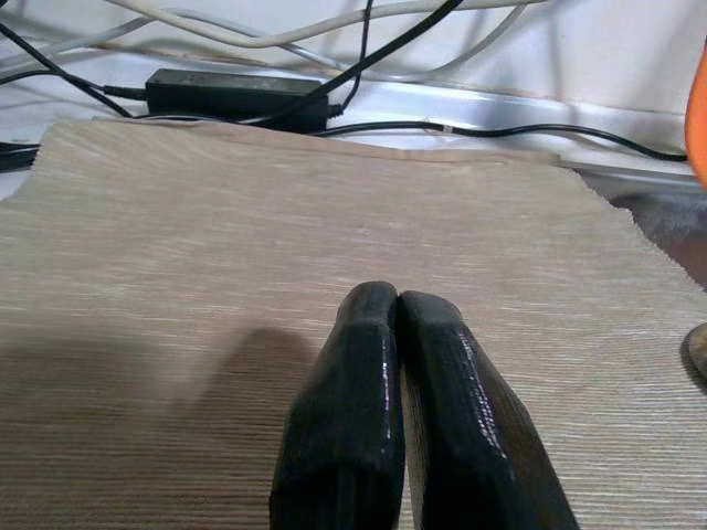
Looking at this photo, what's the depth of point (x=260, y=32)? Answer: around 36.7 centimetres
What is the distance between the camera and point (x=140, y=361)? Answer: around 14.1 centimetres
Where along the depth axis is point (x=304, y=281), counting from the camera? Answer: around 18.6 centimetres
Guess how far point (x=138, y=335) is from the lens. Answer: around 15.1 centimetres
What's the spatial distance between point (x=215, y=74) and point (x=304, y=281)? Answer: around 25.8 centimetres
Identify whichever of point (x=605, y=413) and point (x=572, y=269) lies farther from the camera. Answer: point (x=572, y=269)
How far is point (x=215, y=74) from me, looking through this camera? Answer: around 36.3 centimetres
Can you estimate how far point (x=138, y=335) is from point (x=260, y=32)? Answer: around 30.6 centimetres
